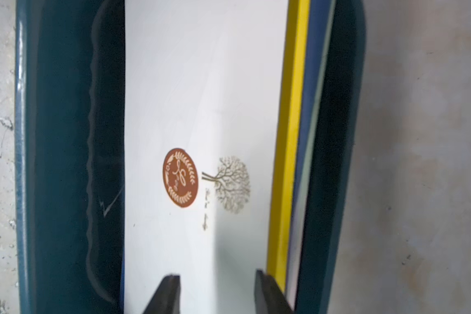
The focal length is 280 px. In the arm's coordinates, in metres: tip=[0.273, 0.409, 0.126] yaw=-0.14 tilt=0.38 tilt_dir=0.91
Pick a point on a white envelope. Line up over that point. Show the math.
White envelope: at (209, 63)
Where the gripper would land: (194, 238)
Error right in the picture ≈ 0.007 m
Error up in the picture ≈ 0.076 m
Picture right, in the arm's axes = (cos(yaw), sin(yaw)) = (cos(-0.14), sin(-0.14)) = (0.990, -0.140)
Picture up, in the arm's axes = (-sin(yaw), cos(yaw)) = (0.140, 0.990)
Move = error right · picture right + error up · picture up = 0.007 · (0.990, -0.140) + 0.076 · (0.140, 0.990) = (0.018, 0.074) m
Goal = tip + move = (0.273, 0.409) + (0.018, 0.074) = (0.291, 0.483) m
Distance to move = √(0.018² + 0.074²) = 0.076 m
Lined up before the move (within 0.02 m)? 0.076 ≥ 0.02, so no
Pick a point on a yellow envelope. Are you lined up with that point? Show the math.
Yellow envelope: at (293, 106)
Where the gripper would land: (194, 238)
Error right in the picture ≈ 0.033 m
Error up in the picture ≈ 0.059 m
Picture right, in the arm's axes = (cos(yaw), sin(yaw)) = (cos(-0.14), sin(-0.14)) = (0.990, -0.140)
Picture up, in the arm's axes = (-sin(yaw), cos(yaw)) = (0.140, 0.990)
Move = error right · picture right + error up · picture up = 0.033 · (0.990, -0.140) + 0.059 · (0.140, 0.990) = (0.041, 0.054) m
Goal = tip + move = (0.273, 0.409) + (0.041, 0.054) = (0.314, 0.463) m
Distance to move = √(0.041² + 0.054²) = 0.068 m
Lined up (within 0.02 m)? 0.068 ≥ 0.02, so no
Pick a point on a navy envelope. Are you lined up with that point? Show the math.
Navy envelope: at (318, 63)
Where the gripper would land: (194, 238)
Error right in the picture ≈ 0.044 m
Error up in the picture ≈ 0.074 m
Picture right, in the arm's axes = (cos(yaw), sin(yaw)) = (cos(-0.14), sin(-0.14)) = (0.990, -0.140)
Picture up, in the arm's axes = (-sin(yaw), cos(yaw)) = (0.140, 0.990)
Move = error right · picture right + error up · picture up = 0.044 · (0.990, -0.140) + 0.074 · (0.140, 0.990) = (0.054, 0.067) m
Goal = tip + move = (0.273, 0.409) + (0.054, 0.067) = (0.327, 0.476) m
Distance to move = √(0.054² + 0.067²) = 0.086 m
Lined up (within 0.02 m)? 0.086 ≥ 0.02, so no
